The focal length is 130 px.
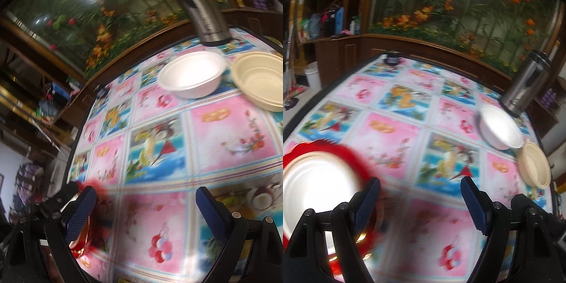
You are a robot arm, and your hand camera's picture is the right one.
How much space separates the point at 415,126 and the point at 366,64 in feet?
1.229

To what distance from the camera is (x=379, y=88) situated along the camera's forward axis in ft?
1.167

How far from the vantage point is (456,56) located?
101.6cm

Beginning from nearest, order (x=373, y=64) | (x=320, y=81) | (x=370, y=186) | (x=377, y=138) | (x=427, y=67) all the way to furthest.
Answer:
(x=370, y=186)
(x=377, y=138)
(x=373, y=64)
(x=427, y=67)
(x=320, y=81)

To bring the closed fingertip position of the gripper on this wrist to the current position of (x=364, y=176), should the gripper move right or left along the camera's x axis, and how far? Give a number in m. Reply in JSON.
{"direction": "left", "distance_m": 0.077}

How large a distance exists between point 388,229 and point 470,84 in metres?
0.580

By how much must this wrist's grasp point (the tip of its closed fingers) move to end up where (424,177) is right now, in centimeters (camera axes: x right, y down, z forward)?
(0.5, 2.7, 10.1)

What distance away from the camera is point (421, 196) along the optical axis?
0.209m

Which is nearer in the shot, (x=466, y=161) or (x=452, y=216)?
(x=452, y=216)

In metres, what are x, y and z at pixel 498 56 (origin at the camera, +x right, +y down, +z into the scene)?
(0.741, -0.835, 0.974)

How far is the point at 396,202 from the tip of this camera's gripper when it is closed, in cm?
9.5

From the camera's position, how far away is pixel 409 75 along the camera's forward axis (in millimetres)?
438

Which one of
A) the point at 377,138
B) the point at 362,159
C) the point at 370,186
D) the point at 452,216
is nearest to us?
the point at 370,186

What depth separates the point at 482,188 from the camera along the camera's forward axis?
24.3 cm

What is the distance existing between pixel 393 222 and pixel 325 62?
67.37 inches

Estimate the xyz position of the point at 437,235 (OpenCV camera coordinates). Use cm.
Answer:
(2.1, 14.8, 17.3)

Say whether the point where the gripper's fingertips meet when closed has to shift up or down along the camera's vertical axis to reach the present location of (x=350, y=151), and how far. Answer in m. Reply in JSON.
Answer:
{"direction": "up", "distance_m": 0.021}

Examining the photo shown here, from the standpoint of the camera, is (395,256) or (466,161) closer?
(395,256)

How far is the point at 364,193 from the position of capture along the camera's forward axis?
3.31 inches

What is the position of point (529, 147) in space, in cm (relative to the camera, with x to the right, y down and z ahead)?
(31.5, 1.7, 31.2)

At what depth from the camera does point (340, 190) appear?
142 mm

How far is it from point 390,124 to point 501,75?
4.182 ft

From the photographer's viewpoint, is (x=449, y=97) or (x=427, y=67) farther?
(x=427, y=67)

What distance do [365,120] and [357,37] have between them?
1.303 m

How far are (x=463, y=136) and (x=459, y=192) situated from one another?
141 mm

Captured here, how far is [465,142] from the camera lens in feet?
1.003

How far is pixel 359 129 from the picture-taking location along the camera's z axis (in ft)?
0.840
